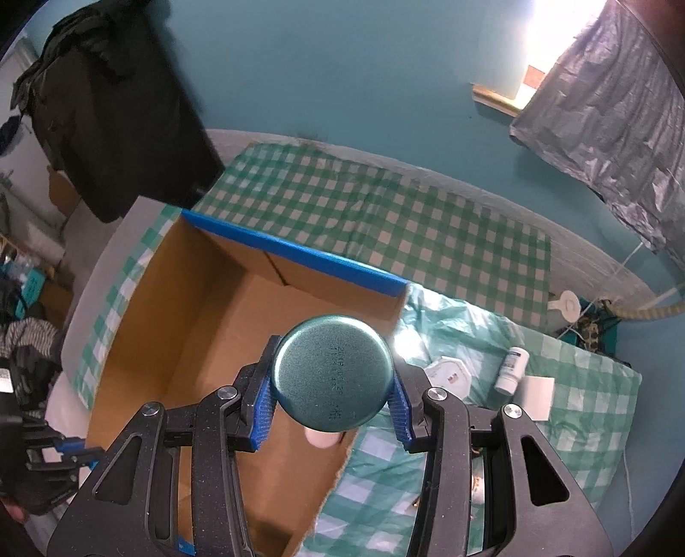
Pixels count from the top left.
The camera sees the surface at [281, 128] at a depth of thirty-two inches.
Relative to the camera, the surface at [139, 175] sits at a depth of thirty-one inches.
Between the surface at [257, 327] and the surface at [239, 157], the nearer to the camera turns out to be the surface at [257, 327].
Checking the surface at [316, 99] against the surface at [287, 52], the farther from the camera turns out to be the surface at [316, 99].
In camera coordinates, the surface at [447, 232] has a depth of twenty-seven inches.
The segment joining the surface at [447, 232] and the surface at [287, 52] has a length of twenty-seven inches.
